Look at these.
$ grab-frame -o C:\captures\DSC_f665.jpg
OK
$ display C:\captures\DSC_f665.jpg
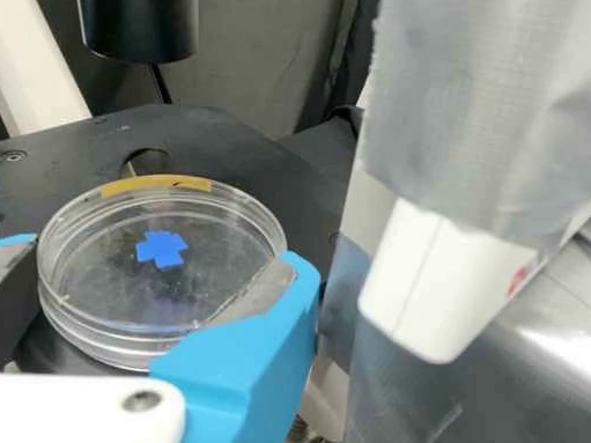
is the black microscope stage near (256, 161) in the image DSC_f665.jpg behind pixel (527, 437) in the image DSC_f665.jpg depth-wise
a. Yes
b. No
a
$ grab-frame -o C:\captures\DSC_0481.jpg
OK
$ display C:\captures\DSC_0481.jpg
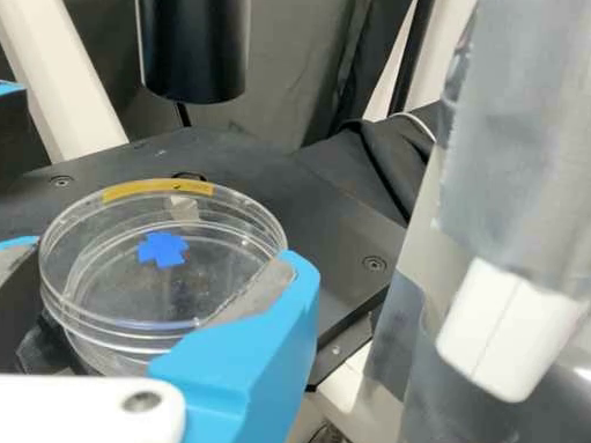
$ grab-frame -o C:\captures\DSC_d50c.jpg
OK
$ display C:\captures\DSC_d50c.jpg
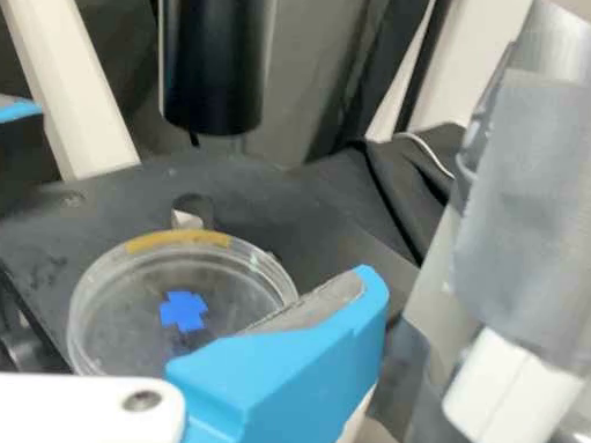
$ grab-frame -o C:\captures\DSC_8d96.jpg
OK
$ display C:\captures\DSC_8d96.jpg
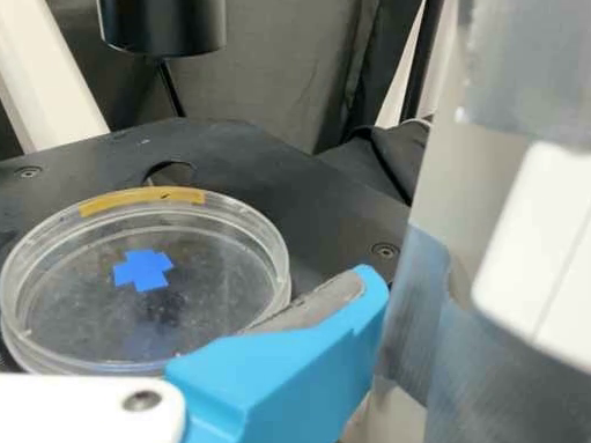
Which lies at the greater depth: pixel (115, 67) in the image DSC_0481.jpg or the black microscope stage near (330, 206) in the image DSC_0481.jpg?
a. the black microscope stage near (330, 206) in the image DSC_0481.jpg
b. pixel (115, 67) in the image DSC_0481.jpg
b
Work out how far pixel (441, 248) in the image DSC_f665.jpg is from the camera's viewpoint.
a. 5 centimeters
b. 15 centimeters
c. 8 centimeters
c
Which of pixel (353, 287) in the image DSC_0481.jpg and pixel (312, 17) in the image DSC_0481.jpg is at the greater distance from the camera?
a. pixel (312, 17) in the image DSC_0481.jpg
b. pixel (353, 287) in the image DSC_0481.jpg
a
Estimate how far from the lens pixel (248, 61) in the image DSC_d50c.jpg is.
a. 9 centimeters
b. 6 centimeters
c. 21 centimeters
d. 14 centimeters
c
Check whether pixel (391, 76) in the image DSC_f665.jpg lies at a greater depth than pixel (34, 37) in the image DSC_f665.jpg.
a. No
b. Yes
a
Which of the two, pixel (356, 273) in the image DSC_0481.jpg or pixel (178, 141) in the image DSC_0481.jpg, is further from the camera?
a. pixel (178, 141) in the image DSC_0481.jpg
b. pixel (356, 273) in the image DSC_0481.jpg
a
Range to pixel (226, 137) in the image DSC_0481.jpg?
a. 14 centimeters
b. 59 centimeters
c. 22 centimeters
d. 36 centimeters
d
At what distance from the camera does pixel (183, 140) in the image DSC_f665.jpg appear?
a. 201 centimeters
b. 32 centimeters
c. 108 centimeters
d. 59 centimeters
b
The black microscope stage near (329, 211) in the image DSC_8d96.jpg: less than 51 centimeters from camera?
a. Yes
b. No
a
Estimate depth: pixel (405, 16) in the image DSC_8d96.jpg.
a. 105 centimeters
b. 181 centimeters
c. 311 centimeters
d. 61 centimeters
a
